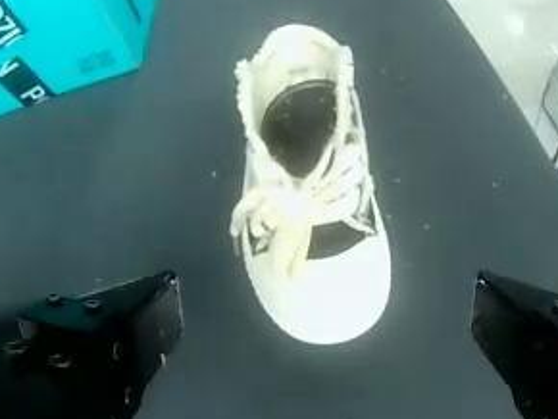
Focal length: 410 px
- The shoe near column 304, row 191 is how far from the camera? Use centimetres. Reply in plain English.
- About 23.6 cm.
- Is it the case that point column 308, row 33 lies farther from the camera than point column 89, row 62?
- No
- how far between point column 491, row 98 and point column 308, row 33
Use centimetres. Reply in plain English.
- They're about 18.1 cm apart.
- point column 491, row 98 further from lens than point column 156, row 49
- No
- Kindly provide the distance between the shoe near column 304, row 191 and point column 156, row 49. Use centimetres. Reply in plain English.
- Best guess: 31.5 cm.
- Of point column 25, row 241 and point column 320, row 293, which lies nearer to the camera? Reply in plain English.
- Closer: point column 320, row 293
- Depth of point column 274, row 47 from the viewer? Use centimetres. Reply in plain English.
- I'd say 33.5 cm.
